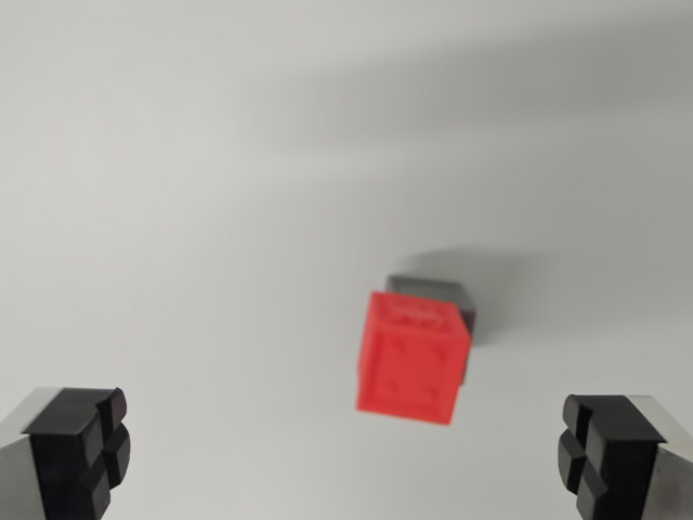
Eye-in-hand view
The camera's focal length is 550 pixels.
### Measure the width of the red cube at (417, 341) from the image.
5.7 centimeters

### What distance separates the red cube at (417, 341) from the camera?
29.9 centimeters

